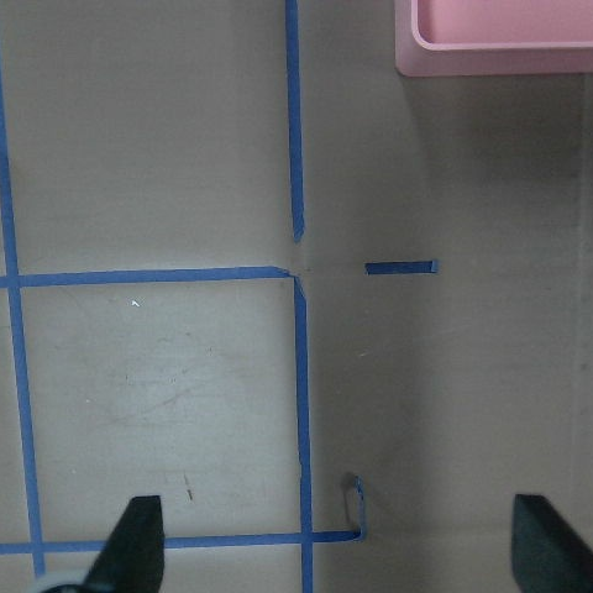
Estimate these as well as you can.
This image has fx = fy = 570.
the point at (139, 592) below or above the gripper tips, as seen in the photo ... below
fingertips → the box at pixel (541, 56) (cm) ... 35.6
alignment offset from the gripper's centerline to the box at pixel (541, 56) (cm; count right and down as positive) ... (15.2, -19.6)
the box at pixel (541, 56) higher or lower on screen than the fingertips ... higher
